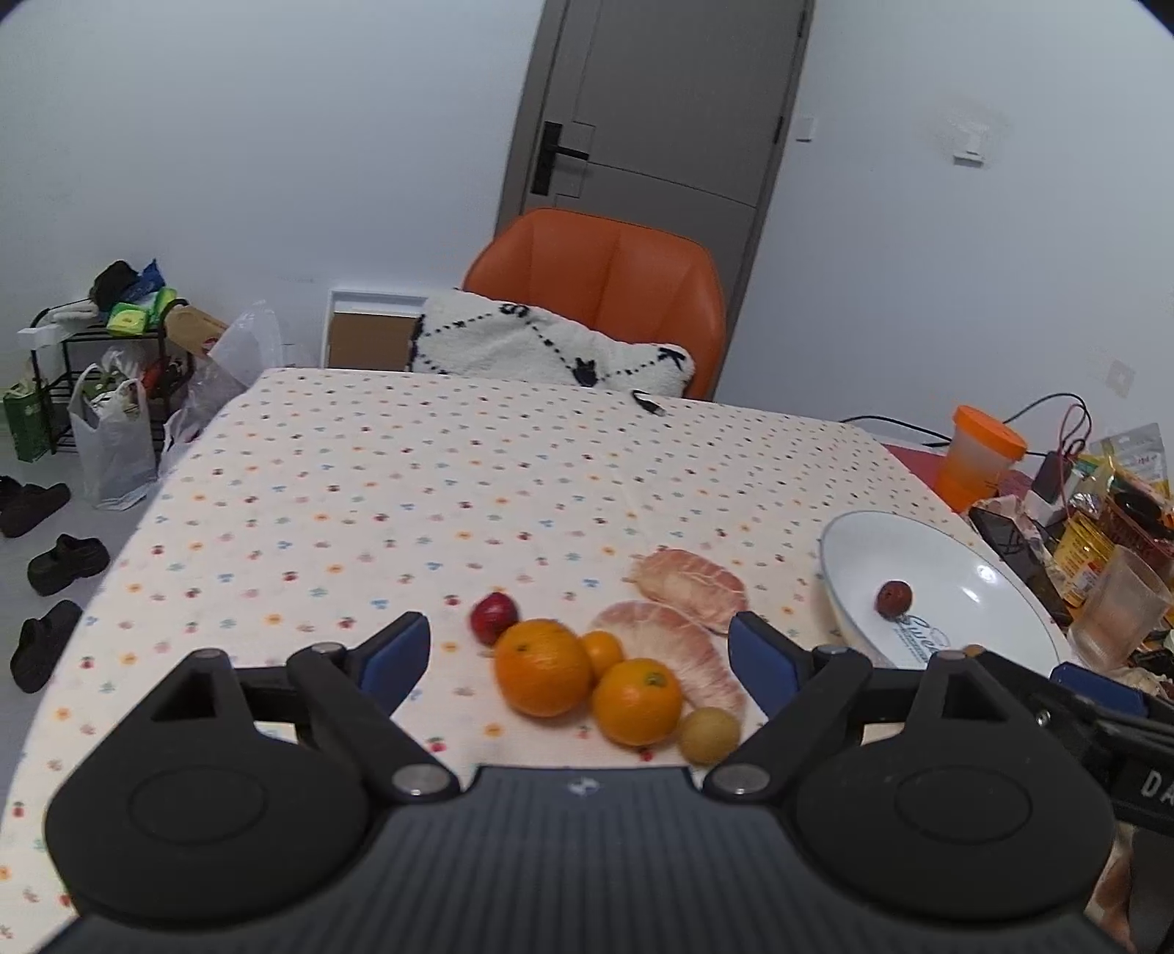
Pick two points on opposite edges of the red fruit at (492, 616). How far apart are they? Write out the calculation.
Real span ≈ 2.5 cm
Edge pixels: (473, 634), (512, 599)
Span in pixels = √((512 − 473)² + (634 − 599)²) = 52 px
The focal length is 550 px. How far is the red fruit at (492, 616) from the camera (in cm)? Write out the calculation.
Depth = focal length × real span ÷ span in pixels = 550 × 2.5 ÷ 52 = 26.4 cm
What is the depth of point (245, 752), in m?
0.057
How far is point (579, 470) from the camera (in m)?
0.418
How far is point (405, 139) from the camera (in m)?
1.320
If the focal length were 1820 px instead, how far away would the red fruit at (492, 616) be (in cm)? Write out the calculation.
Depth = focal length × real span ÷ span in pixels = 1820 × 2.5 ÷ 52 = 87.5 cm
